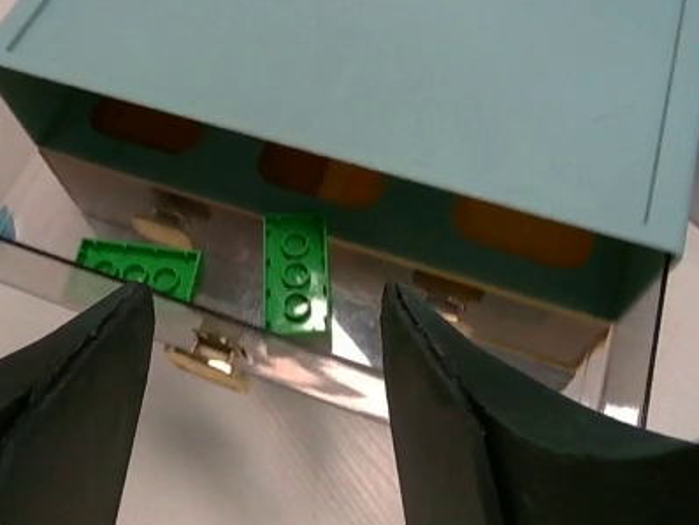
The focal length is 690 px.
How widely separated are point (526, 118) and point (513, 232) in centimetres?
7.2

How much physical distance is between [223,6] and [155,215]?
0.136 meters

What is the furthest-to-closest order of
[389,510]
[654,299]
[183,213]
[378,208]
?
1. [389,510]
2. [183,213]
3. [378,208]
4. [654,299]

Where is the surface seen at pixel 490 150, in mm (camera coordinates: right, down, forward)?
(58, -47, 289)

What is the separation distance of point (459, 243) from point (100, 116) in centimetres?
21.8

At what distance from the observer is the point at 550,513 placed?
0.190ft

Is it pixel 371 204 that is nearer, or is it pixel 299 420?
pixel 371 204

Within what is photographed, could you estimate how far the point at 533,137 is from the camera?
29.1cm

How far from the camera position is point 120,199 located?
16.07 inches

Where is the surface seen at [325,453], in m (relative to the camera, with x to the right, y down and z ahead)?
(-0.017, 0.126, 0.464)

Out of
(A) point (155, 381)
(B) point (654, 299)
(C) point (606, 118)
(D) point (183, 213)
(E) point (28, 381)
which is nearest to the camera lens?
(E) point (28, 381)

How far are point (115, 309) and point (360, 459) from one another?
1.195ft

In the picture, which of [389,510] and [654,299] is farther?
[389,510]

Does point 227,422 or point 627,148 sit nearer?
point 627,148

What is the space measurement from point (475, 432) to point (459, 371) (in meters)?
0.020

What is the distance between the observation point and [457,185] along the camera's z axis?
281mm

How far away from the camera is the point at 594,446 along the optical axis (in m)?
0.068

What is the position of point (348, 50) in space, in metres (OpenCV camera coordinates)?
(-0.001, -0.099, 0.316)

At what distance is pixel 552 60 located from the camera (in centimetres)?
31.0

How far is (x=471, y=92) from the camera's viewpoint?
30.3 cm

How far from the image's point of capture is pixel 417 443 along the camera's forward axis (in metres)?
0.111

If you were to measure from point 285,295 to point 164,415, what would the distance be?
19.5cm

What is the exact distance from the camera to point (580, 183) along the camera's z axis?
0.281 meters
